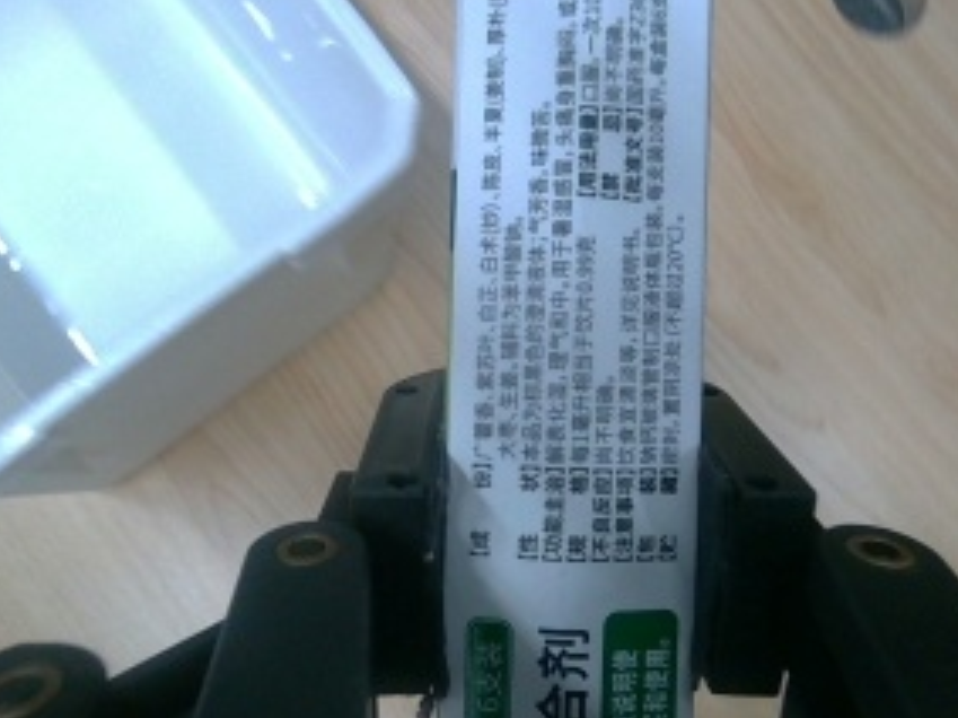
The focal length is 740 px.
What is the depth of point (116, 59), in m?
0.32
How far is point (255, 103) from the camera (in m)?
0.32
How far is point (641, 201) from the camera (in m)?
0.09
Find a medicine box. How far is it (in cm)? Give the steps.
Location: (580, 299)
Edge pixels: (445, 396), (702, 402)
Apparent size = sqrt((702 - 445)^2 + (402 - 396)^2) = 257 px
Physical size: about 3.0 cm
Depth = focal length * physical size / apparent size = 740 * 3.0 / 257 = 8.6 cm
